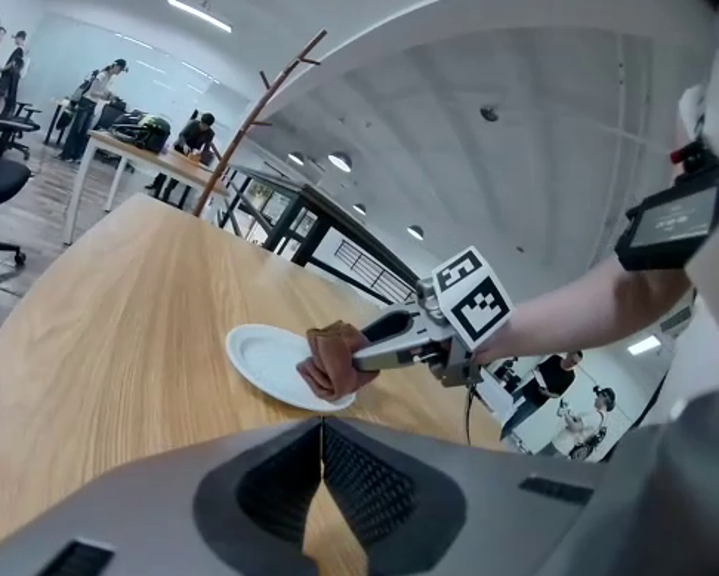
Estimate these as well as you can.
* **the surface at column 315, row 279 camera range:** 77.1cm
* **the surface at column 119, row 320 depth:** 12.6cm
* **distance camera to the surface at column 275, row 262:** 62.1cm
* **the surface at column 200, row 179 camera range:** 114.8cm
